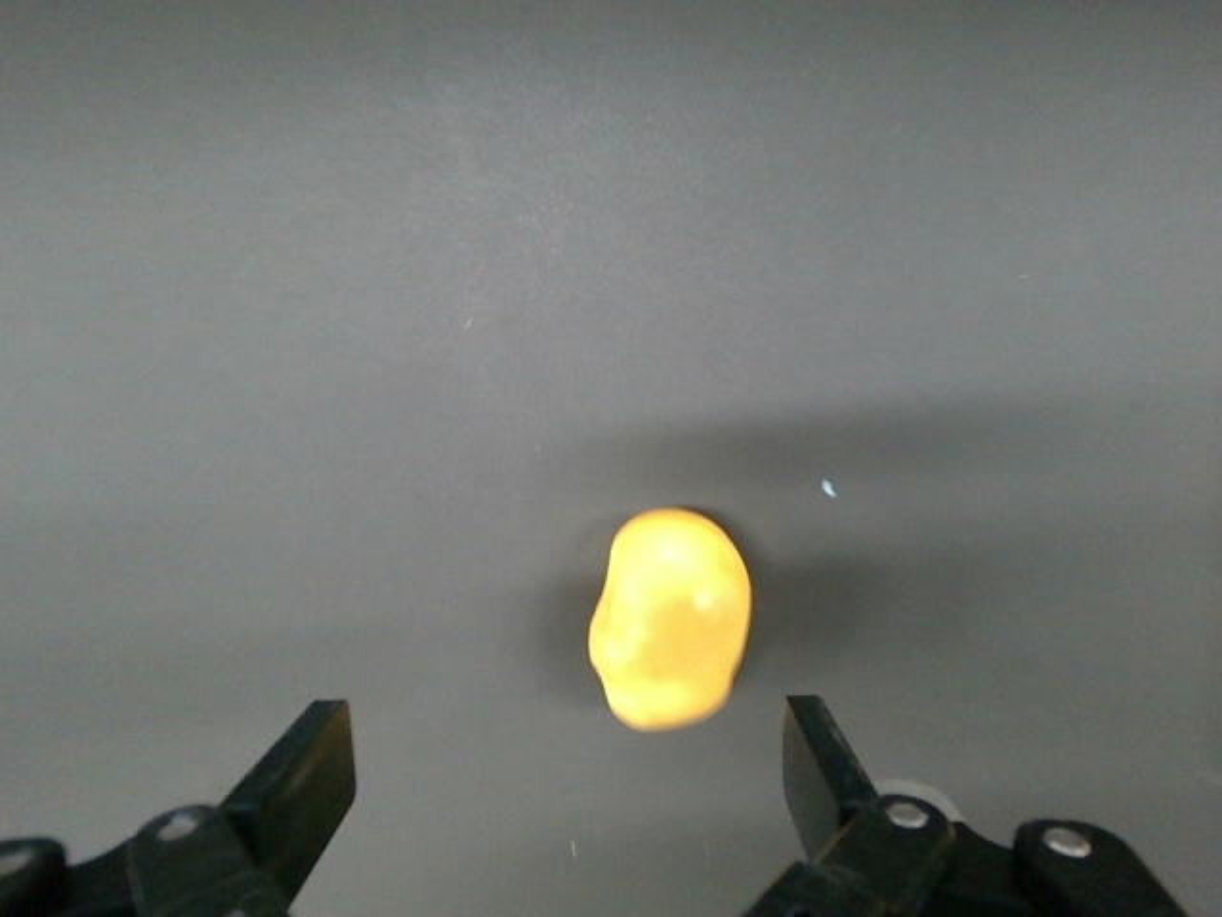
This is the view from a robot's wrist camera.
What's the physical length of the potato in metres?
about 0.094 meters

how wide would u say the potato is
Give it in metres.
about 0.064 meters

